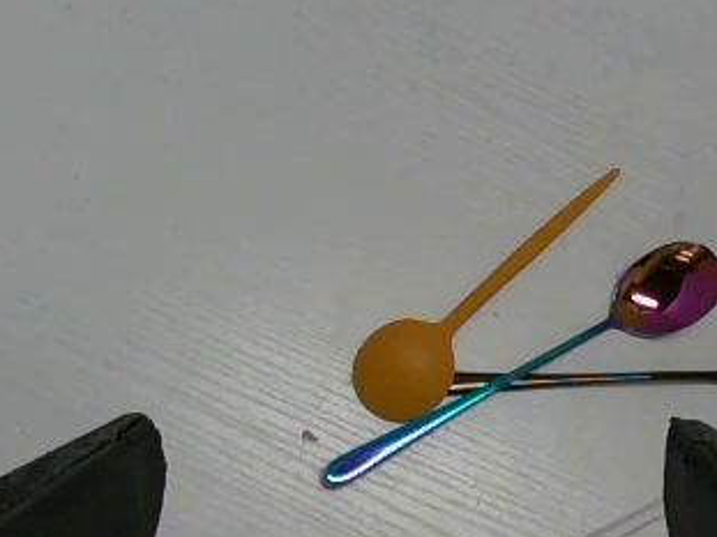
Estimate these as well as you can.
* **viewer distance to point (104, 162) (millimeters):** 405
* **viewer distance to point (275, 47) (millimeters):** 439
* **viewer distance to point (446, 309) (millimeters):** 407
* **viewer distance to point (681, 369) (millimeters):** 416
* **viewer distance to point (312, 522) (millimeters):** 366
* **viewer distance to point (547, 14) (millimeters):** 474
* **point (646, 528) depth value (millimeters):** 387
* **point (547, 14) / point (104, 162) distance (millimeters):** 235
